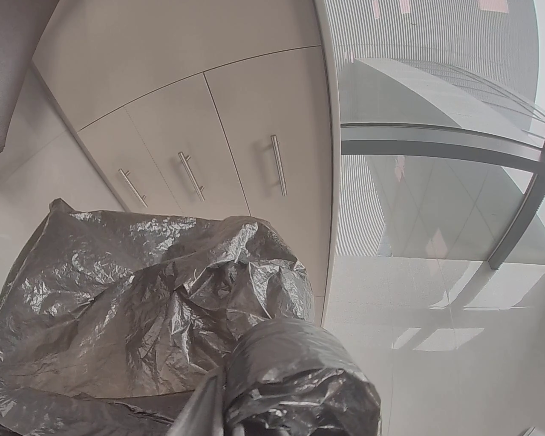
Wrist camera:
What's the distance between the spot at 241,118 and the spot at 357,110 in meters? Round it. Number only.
0.66
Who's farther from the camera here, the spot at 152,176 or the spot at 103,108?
spot at 152,176
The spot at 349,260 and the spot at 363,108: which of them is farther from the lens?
spot at 349,260
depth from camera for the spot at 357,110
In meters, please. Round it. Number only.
0.90
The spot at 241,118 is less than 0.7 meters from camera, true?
yes
